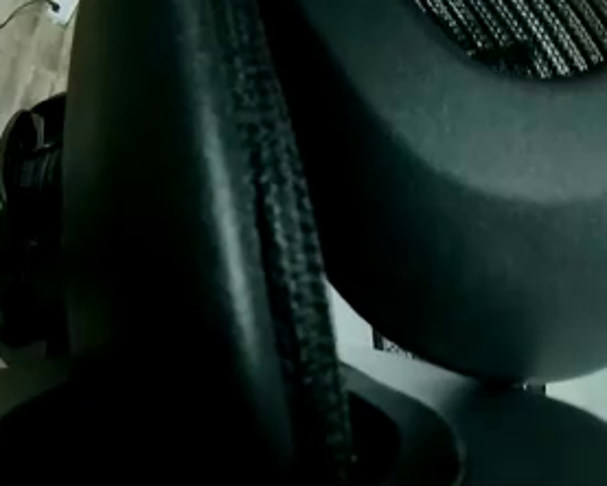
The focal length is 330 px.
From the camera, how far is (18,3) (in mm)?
686

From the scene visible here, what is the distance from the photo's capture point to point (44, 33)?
0.78 metres

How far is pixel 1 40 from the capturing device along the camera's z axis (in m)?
0.65

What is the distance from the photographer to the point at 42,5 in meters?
0.77
